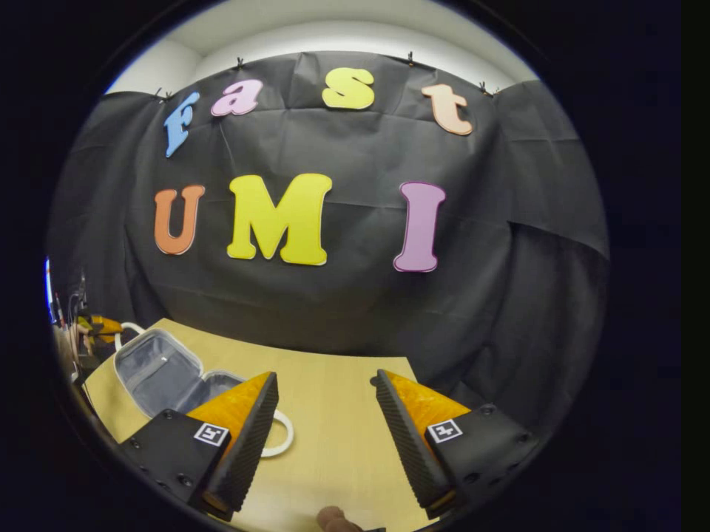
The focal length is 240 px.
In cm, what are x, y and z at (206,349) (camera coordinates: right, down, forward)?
(-53.7, 33.8, 71.8)

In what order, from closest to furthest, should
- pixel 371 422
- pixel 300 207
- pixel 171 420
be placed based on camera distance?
pixel 171 420
pixel 371 422
pixel 300 207

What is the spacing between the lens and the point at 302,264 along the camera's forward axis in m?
0.762

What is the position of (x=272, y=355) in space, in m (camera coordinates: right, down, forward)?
(-0.288, 0.360, 0.774)

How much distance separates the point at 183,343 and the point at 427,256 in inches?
37.47

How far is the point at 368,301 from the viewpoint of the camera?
2.579 feet

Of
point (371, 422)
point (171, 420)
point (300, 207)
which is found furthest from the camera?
point (300, 207)

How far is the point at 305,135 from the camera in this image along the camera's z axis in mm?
682

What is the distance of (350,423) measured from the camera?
20.07 inches

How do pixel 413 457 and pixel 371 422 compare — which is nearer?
pixel 413 457

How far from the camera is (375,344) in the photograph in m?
0.823

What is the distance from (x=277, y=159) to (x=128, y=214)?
792 mm

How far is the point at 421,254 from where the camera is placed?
75.4cm

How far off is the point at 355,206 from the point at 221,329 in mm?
709

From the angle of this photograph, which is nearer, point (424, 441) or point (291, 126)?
point (424, 441)

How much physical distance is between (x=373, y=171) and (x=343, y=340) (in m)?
0.652

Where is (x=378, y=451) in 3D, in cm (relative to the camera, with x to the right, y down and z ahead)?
(7.7, 49.5, 41.4)

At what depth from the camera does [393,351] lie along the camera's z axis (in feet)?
2.725

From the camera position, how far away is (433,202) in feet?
2.374

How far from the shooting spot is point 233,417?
0.081 m

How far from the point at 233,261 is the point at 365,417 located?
2.303ft

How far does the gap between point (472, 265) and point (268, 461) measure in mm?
894

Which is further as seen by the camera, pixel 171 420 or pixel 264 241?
pixel 264 241
